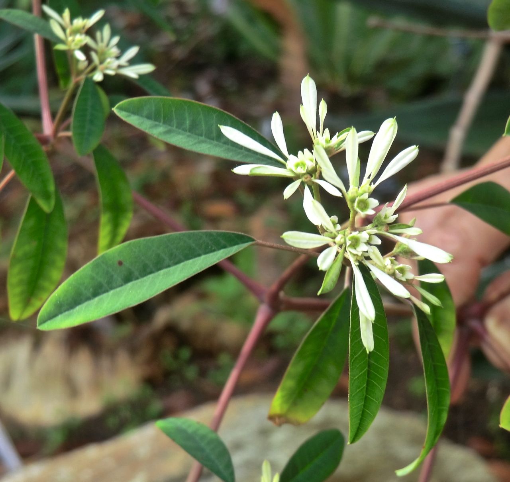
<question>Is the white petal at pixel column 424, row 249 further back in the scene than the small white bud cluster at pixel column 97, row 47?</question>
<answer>no</answer>
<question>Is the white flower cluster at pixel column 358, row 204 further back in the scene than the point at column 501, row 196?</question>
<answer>no</answer>
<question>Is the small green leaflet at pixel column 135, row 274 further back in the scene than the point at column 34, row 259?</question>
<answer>no</answer>
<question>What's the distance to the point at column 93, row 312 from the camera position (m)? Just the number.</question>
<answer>0.202</answer>
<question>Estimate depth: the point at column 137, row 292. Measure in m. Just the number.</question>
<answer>0.205</answer>
